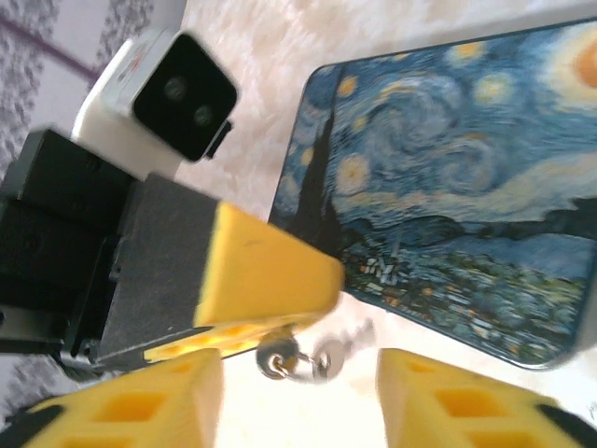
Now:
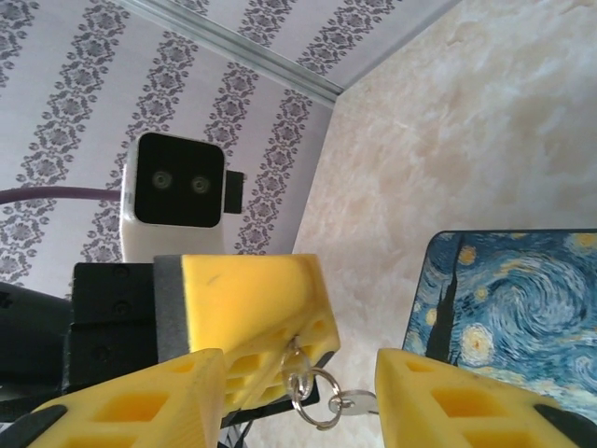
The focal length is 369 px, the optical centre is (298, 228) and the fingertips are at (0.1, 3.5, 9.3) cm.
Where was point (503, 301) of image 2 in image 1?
[380, 127]
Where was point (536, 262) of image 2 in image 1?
[416, 81]
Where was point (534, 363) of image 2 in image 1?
[406, 179]
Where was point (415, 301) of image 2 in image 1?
[290, 146]
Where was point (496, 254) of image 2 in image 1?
[377, 80]
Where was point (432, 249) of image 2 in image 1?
[310, 87]
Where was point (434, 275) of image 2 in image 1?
[311, 114]
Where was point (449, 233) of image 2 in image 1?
[328, 67]
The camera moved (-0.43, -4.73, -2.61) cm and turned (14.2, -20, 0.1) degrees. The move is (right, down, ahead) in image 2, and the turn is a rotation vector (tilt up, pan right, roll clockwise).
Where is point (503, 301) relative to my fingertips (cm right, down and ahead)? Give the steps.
In image 1: (380, 127)
Lens distortion: small
With the camera's turn undone = (380, 127) rotated by (-14.2, 20, -0.1) degrees = (527, 214)
Disparity in y = 214 - 301 = -87 px
Pixels from centre = 214 - 228 = -14 px
Depth = (focal length * move down - pixels from centre * move ahead) / disparity = (369 * (-4.73) - (-14) * (-2.61)) / (-87) = (-1745.37 - 36.54) / (-87) = -1781.91 / (-87) = 20.5 cm
Right of the camera: about 11.5 cm
Down from the camera: about 4.2 cm
Offset = (right, down, depth) - fingertips = (11.5, 4.2, 20.5) - (0.1, 3.5, 9.3) = (11.4, 0.7, 11.2) cm
Between the fingers? no
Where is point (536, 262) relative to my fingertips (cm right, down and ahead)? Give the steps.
In image 1: (416, 81)
Lens distortion: small
With the camera's turn undone = (416, 81) rotated by (-14.2, 20, -0.1) degrees = (568, 162)
Disparity in y = 162 - 262 = -100 px
Pixels from centre = 162 - 228 = -66 px
Depth = (focal length * move down - pixels from centre * move ahead) / disparity = (369 * (-4.73) - (-66) * (-2.61)) / (-100) = (-1745.37 - 172.26) / (-100) = -1917.63 / (-100) = 19.2 cm
Right of the camera: about 12.6 cm
Down from the camera: about 1.8 cm
Offset = (right, down, depth) - fingertips = (12.6, 1.8, 19.2) - (0.1, 3.5, 9.3) = (12.5, -1.7, 9.9) cm
Between the fingers? no
